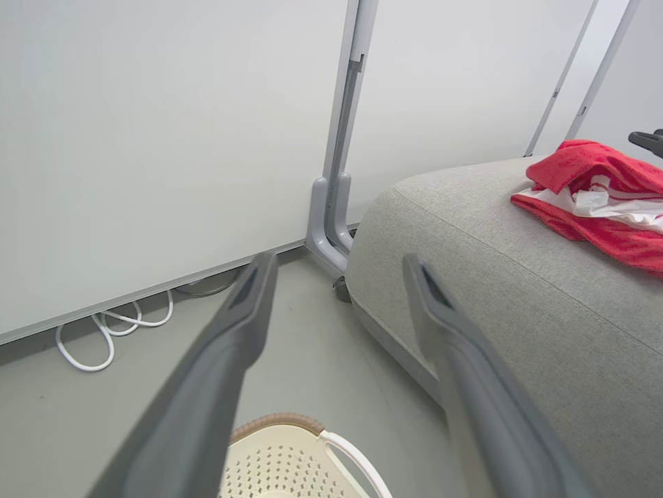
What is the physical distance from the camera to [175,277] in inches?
25.88

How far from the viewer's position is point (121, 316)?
0.651m

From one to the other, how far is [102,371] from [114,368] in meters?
0.018

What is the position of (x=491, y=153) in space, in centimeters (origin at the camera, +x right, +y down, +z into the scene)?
(60.7, -36.2, 123.6)

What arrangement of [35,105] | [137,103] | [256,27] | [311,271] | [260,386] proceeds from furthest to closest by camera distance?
[311,271] → [260,386] → [256,27] → [137,103] → [35,105]

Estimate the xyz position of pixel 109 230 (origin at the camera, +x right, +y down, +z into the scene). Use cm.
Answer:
(-34.5, -2.9, 53.5)

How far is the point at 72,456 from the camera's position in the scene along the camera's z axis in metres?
0.463

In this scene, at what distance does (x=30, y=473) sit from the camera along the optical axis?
44.0 cm

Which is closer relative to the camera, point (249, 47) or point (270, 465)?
point (270, 465)

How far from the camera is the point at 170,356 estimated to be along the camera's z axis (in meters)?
0.612

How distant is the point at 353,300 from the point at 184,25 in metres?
0.505

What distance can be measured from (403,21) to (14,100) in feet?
2.175

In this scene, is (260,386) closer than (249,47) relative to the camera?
No

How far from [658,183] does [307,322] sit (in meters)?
0.608

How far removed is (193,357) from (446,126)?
3.401 feet

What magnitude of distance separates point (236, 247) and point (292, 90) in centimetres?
33.1

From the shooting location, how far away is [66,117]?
42.7 centimetres

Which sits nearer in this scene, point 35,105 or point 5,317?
point 35,105

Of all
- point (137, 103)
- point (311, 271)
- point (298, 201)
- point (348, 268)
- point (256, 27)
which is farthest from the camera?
point (311, 271)

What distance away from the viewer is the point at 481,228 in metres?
0.439

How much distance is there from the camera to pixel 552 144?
1374mm

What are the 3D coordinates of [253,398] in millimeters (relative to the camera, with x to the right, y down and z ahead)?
(-128, 246, 569)

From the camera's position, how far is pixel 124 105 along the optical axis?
1.506ft
